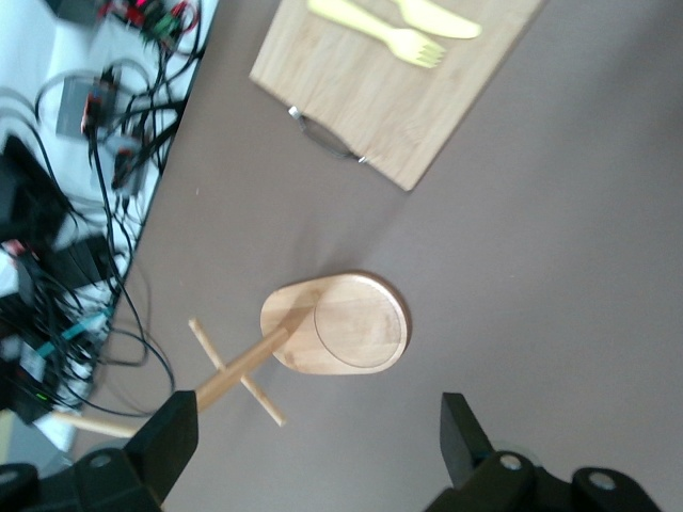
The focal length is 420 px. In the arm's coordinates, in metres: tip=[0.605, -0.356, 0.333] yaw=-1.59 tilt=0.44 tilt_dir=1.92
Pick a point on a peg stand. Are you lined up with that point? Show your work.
Peg stand: at (321, 341)
Spot straight below the gripper: (455, 246)
Gap right in the image ≈ -0.172 m
Gap up in the image ≈ -0.142 m
Image right, in the arm's axes = (cos(yaw), sin(yaw)) = (cos(-1.59), sin(-1.59)) = (-0.019, -1.000)
Image up, in the arm's axes = (-sin(yaw), cos(yaw)) = (1.000, -0.019)
Move = gap right × image right + gap up × image up = -0.172 × (-0.019, -1.000) + (-0.142) × (1.000, -0.019) = (-0.139, 0.175) m
Goal = tip + move = (0.605, -0.356) + (-0.139, 0.175) = (0.466, -0.181) m
Length of the move = √((-0.139)² + 0.175²) = 0.223 m
Lined up (within 0.02 m)? 0.223 ≥ 0.02, so no
